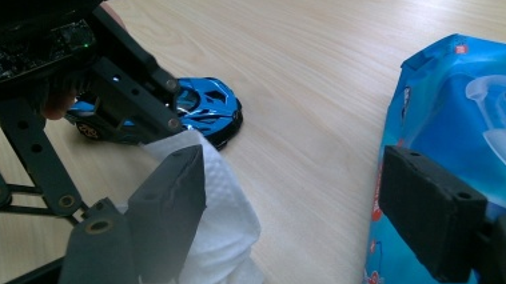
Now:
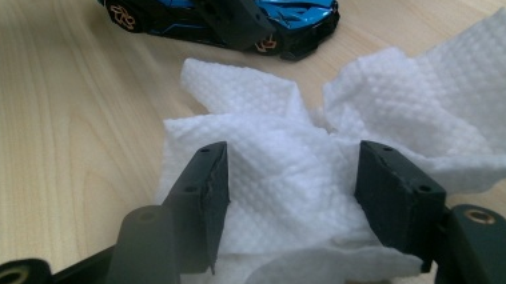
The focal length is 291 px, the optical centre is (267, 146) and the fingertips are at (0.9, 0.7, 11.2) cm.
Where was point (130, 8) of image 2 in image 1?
[92, 126]
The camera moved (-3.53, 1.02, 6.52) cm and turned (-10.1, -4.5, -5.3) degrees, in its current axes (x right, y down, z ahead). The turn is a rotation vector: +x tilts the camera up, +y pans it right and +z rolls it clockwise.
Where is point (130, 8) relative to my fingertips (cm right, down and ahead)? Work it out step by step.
Match in image 1: (92, 126)
Lens distortion: small
With the camera's turn undone = (92, 126) rotated by (10.1, 4.5, 5.3) degrees = (122, 60)
Shift in y = 60 - 8 = 52 px
Pixels from centre = 60 - 146 = -86 px
Depth = (focal length * move down - pixels from centre * move ahead) / shift = (291 * 1.02 - (-86) * 6.52) / 52 = (296.82 - (-560.72)) / 52 = 857.54 / 52 = 16.5 cm
Right of the camera: about -7.9 cm
Down from the camera: about -7.9 cm
Offset = (right, down, depth) - fingertips = (-7.9, -7.9, 16.5) - (0.9, 0.7, 11.2) = (-8.8, -8.6, 5.3) cm
Between the fingers? no
